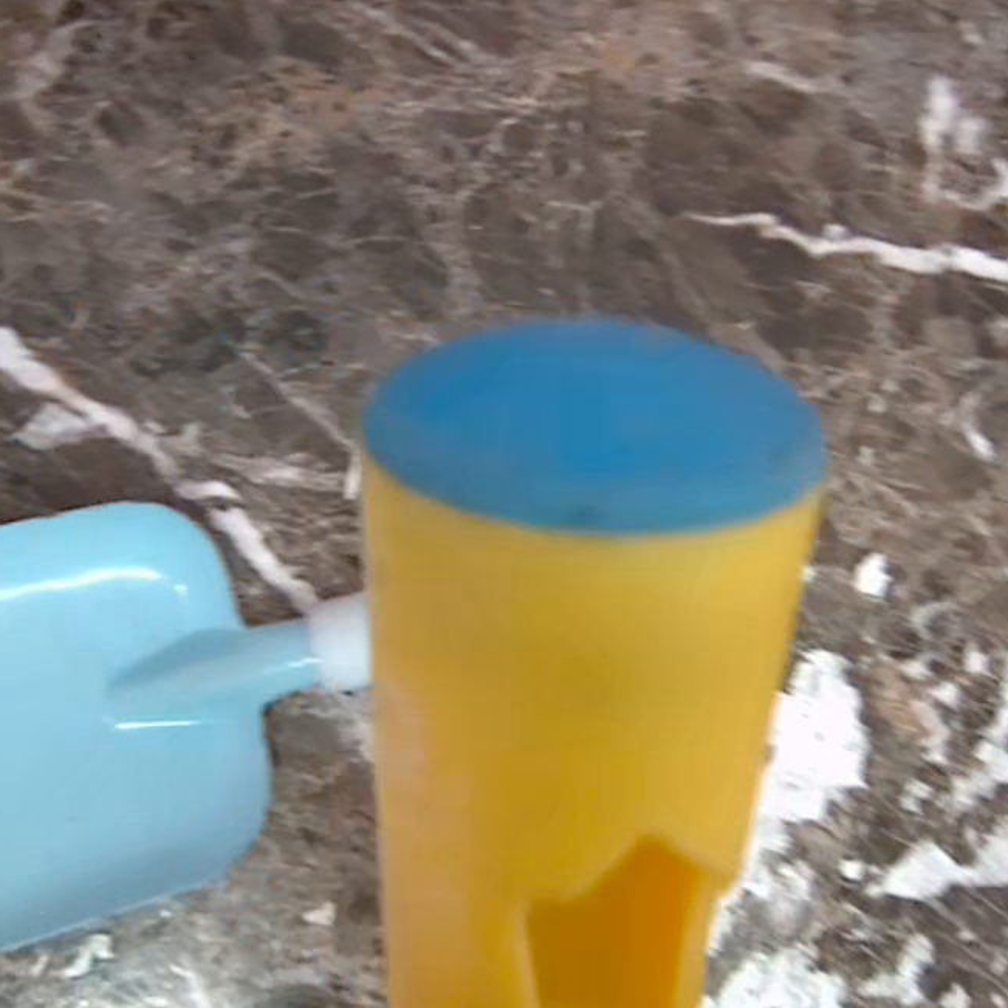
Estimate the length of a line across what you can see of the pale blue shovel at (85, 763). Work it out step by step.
Physical span ≈ 7.2 cm
Edges: (25, 522), (122, 910)
Apparent span = √((122 − 25)² + (910 − 522)²) = 400 px
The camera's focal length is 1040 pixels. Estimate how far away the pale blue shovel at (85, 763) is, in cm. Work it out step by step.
Distance = focal length × physical span / apparent span = 1040 × 7.2 / 400 = 18.7 cm
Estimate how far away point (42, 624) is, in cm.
20.1
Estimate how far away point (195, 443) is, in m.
0.217
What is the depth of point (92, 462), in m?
0.213
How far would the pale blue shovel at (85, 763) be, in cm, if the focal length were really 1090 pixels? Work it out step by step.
Distance = focal length × physical span / apparent span = 1090 × 7.2 / 400 = 19.6 cm
